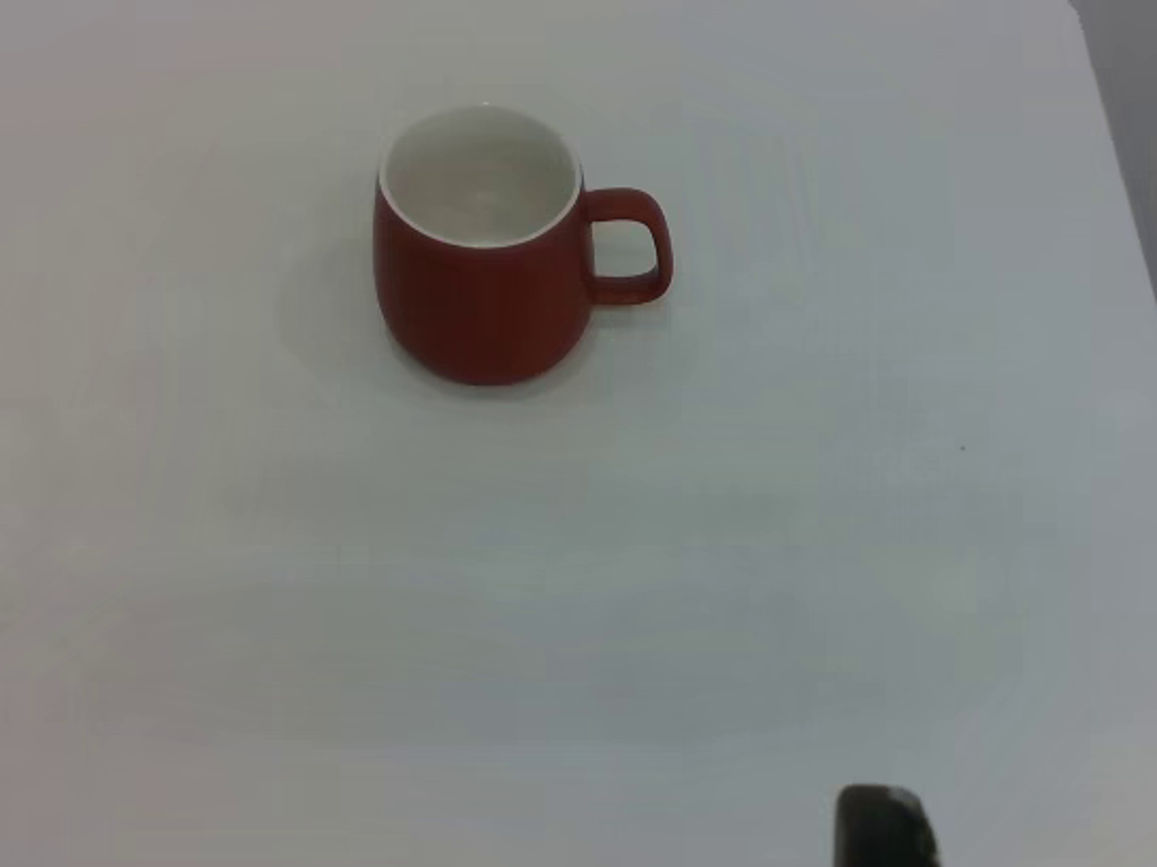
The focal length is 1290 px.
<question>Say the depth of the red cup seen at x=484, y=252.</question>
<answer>48.3 centimetres, roughly.</answer>
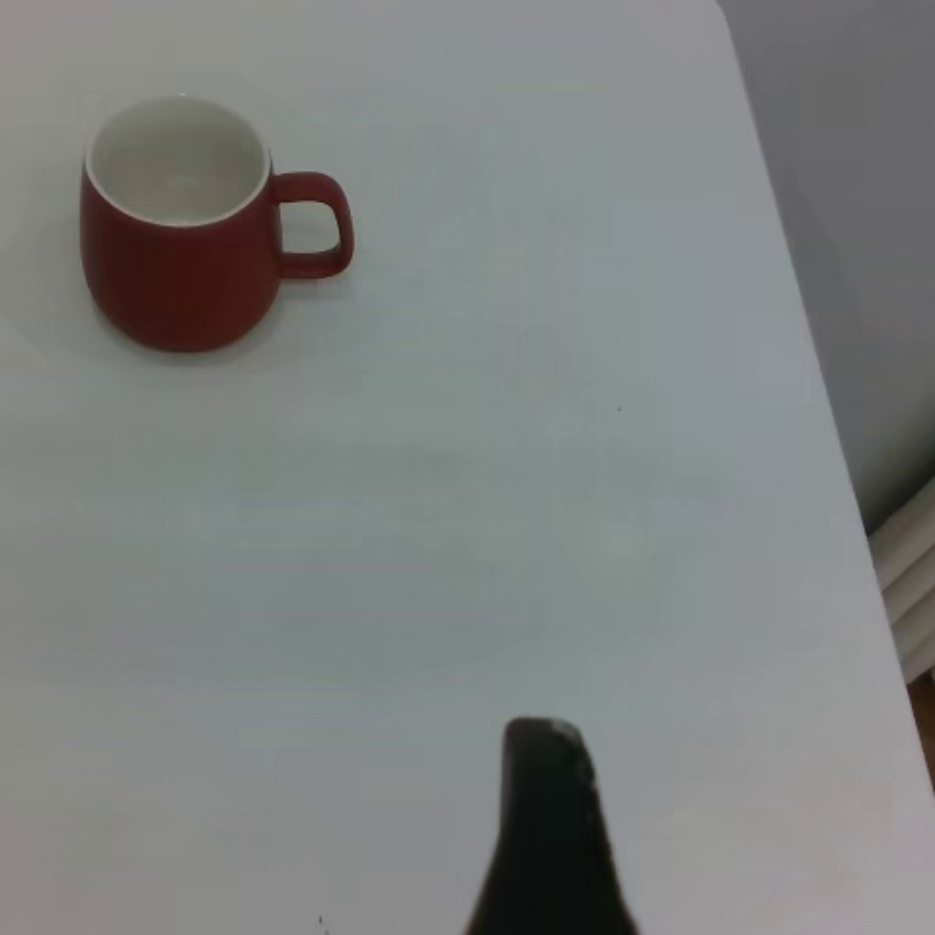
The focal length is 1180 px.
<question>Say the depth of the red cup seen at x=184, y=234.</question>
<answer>48.5 centimetres, roughly.</answer>
